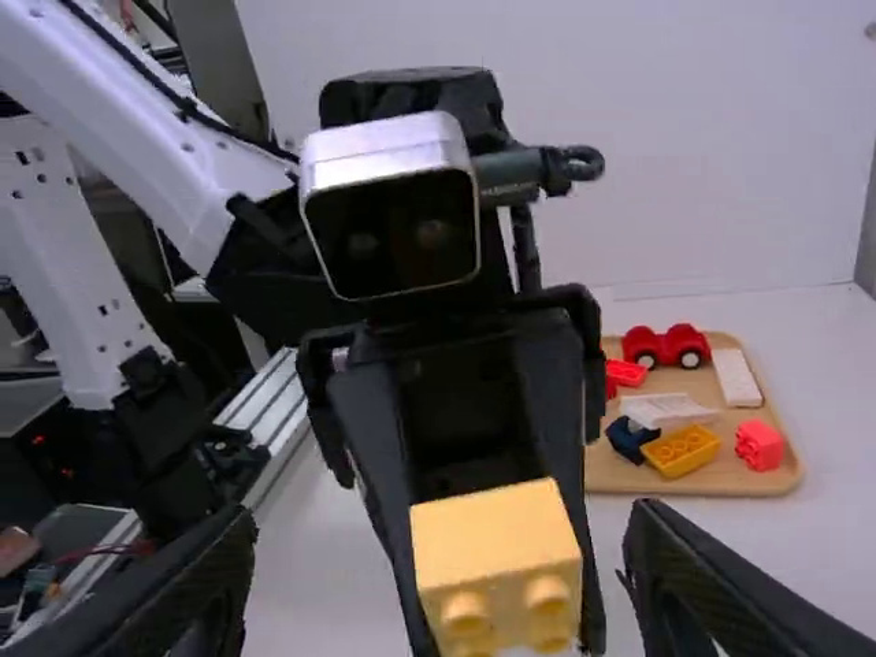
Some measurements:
[request] In the wrist camera, up or down from the end effector centerline, how far is the yellow block seen at (497, 553) (metres)? A rough figure will do.
[reply] Offset is 0.01 m down.
[request] Find the left/right offset of the yellow block seen at (497, 553) relative to the tips of the gripper. (Unit: metres) A rough figure will do.
[reply] Something like 0.01 m right.
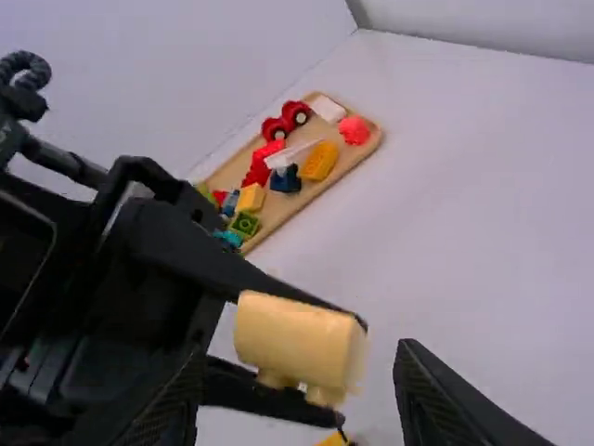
[request] Find the left/right offset of the yellow plastic block seen at (320, 162) relative to the tips of the gripper. (Unit: metres) A rough figure will do.
[reply] Something like 0.03 m right.
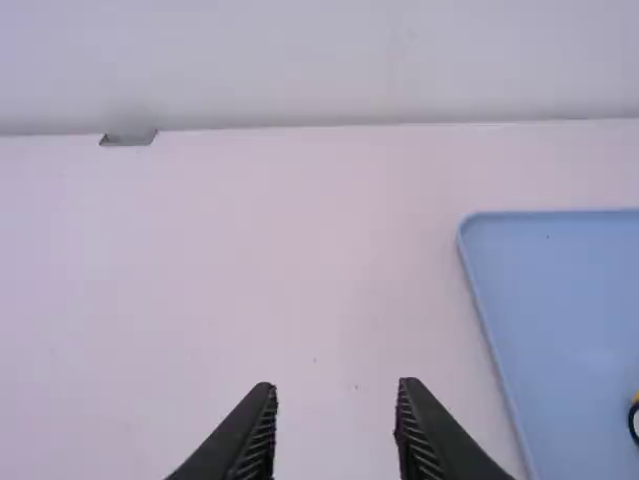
[request] Find the left/right offset of the blue tray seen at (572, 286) relative to the tips of the gripper. (Unit: metres) A rough figure will do.
[reply] Something like 0.19 m right.
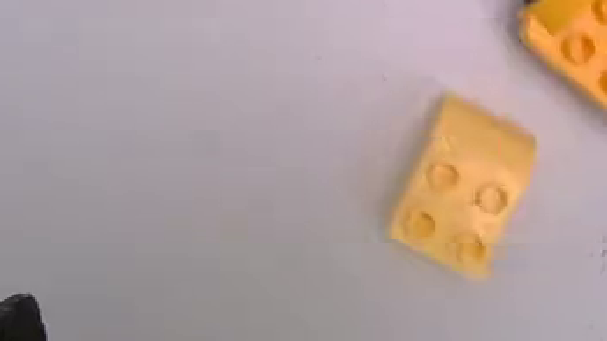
[request] Find the left/right offset of the small yellow block seen at (472, 171) relative to the tips of the gripper. (Unit: metres) A rough figure will do.
[reply] Something like 0.03 m right.
